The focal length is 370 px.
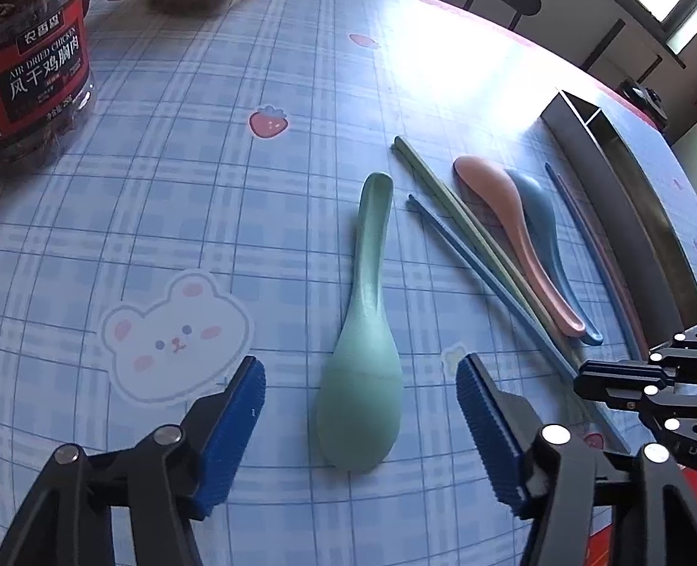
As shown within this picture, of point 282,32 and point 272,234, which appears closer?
point 272,234

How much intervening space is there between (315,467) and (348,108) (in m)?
0.220

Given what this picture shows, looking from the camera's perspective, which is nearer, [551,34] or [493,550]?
[493,550]

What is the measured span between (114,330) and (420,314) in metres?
0.146

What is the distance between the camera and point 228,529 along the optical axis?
0.386ft

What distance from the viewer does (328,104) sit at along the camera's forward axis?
0.764ft

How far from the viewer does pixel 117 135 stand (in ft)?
0.573

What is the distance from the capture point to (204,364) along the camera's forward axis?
14.4 cm

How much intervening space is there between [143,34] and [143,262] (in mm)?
217

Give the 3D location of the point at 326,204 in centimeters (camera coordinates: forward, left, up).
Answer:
(19.6, 1.2, 4.2)

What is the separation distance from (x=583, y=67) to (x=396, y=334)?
168.4 centimetres

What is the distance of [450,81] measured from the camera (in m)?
0.300

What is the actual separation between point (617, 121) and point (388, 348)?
23.43 inches

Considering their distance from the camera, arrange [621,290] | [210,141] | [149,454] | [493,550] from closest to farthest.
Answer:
[149,454] → [493,550] → [210,141] → [621,290]

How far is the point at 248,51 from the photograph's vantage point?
23.7cm

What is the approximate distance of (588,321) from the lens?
0.677 feet

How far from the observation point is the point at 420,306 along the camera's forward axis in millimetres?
187

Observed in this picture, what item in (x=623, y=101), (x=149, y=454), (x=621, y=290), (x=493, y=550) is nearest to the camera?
(x=149, y=454)

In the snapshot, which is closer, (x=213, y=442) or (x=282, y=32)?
(x=213, y=442)

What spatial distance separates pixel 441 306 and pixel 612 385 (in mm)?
109

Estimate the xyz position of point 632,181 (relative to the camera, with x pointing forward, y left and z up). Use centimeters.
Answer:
(30.4, -30.9, 10.9)

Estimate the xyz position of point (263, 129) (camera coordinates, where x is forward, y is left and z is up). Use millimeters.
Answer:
(206, 52, 92)

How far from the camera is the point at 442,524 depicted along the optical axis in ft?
0.461
